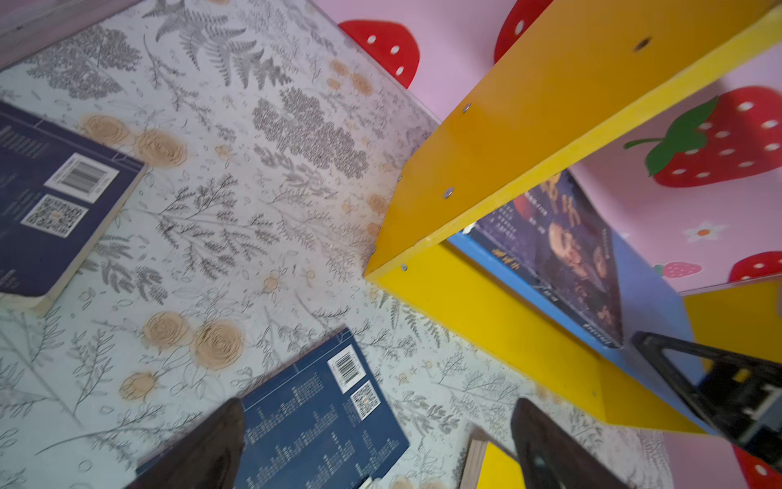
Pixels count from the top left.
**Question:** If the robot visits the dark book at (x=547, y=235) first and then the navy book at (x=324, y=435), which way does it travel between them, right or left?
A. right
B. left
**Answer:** B

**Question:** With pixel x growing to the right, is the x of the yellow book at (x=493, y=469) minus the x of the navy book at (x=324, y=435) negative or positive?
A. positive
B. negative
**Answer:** A

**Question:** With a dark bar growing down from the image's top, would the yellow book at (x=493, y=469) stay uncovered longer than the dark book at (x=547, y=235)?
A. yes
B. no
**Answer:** A

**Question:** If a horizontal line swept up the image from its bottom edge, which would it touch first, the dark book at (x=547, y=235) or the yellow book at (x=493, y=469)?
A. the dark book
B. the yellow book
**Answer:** B

